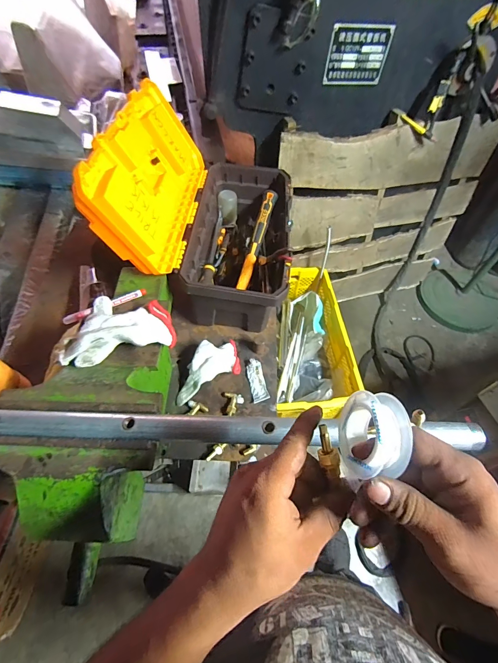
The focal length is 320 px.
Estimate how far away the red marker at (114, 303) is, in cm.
54.1
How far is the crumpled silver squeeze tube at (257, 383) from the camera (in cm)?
67.3
